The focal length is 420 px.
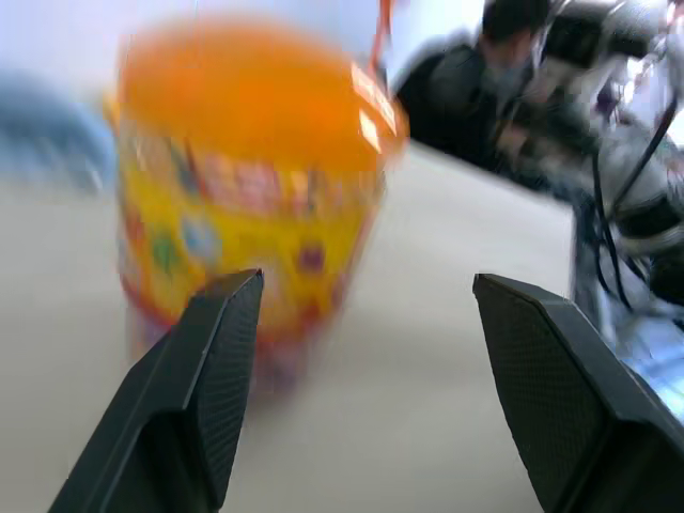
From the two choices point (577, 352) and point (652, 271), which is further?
point (652, 271)

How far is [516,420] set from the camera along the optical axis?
0.258 ft

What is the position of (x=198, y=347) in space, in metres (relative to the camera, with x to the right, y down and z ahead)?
(-0.022, 0.014, 0.065)

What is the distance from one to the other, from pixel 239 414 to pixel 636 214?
406mm

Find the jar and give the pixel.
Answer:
(241, 204)

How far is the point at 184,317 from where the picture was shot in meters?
0.071

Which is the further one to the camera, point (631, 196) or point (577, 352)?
point (631, 196)

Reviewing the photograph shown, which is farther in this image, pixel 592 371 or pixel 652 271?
pixel 652 271

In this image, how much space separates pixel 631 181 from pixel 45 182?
0.519m

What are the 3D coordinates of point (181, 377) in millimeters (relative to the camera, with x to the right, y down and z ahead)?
(-23, 18, 61)

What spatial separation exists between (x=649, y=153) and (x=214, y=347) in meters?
0.394

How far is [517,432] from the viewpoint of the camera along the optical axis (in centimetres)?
7.8

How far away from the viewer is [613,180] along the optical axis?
0.354 metres

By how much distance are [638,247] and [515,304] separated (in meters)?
0.382

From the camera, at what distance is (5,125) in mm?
428

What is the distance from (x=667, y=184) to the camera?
1.131 ft

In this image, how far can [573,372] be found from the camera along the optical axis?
0.063 metres

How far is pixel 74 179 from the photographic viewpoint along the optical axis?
0.400 m
